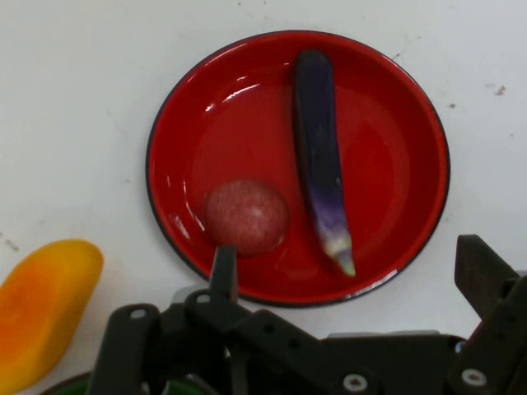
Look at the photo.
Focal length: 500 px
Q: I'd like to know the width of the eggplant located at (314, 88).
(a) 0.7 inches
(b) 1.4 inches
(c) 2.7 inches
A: b
